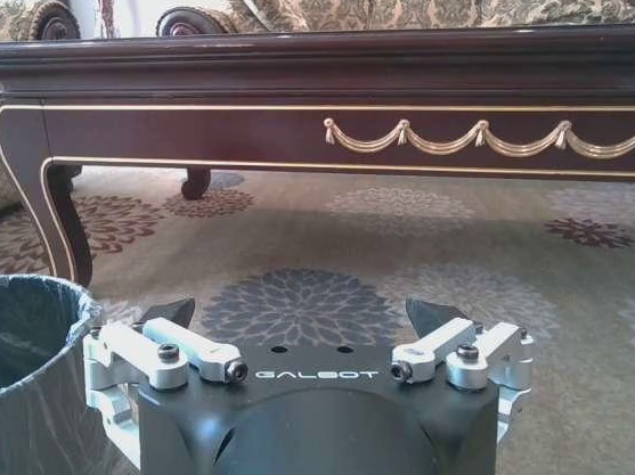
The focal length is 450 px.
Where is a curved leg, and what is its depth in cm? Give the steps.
Location: (40, 181)
Edge pixels: (10, 109), (87, 284)
Apparent size = √((87 − 10)² + (284 − 109)²) = 191 px
Actual size ≈ 36.7 cm
Depth = focal length × actual size / apparent size = 450 × 36.7 / 191 = 86.5 cm
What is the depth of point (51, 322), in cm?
48.8
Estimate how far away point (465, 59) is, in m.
0.60
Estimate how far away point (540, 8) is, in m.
1.92
